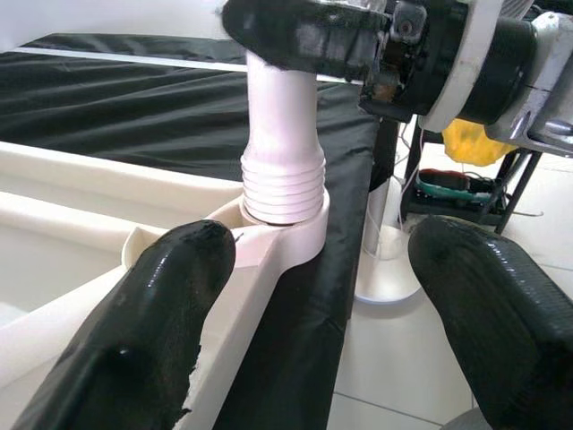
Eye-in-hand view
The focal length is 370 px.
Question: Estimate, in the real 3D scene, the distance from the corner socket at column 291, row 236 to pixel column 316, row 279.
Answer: around 31 mm

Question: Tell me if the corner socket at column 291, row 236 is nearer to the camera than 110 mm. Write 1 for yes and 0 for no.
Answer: 0

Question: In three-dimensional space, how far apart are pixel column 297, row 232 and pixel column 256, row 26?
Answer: around 116 mm

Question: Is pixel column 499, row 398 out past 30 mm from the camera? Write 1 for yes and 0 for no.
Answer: 1

